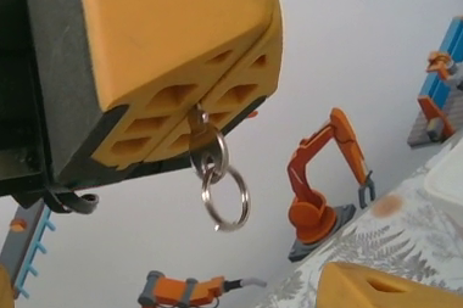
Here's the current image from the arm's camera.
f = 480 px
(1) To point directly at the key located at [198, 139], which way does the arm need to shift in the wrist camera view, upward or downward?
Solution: up
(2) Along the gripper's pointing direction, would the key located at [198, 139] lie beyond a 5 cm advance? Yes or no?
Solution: no
